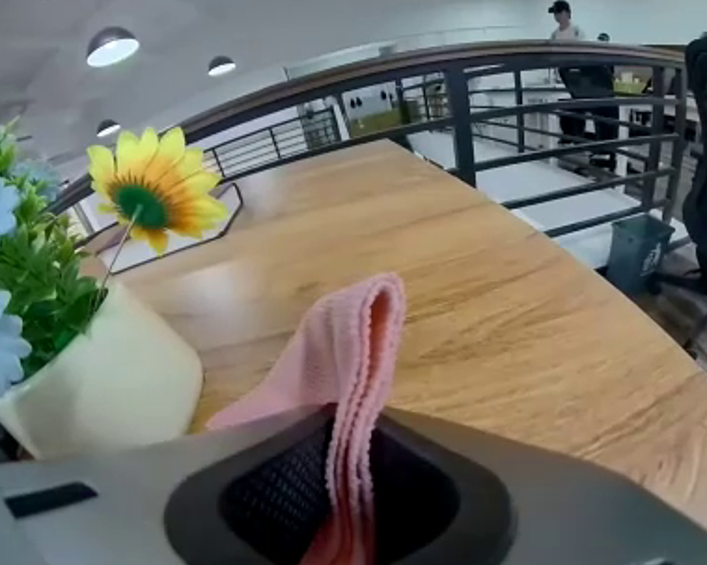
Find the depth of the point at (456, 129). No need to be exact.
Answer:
830 mm
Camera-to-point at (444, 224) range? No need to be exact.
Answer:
254 mm
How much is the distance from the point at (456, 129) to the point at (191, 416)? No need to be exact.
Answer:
1000 mm
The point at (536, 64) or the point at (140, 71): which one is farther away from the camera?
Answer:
the point at (140, 71)
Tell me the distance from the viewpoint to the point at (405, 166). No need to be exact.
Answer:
452 mm
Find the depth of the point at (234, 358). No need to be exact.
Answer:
175 mm
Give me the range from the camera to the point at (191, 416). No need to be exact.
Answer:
138 mm
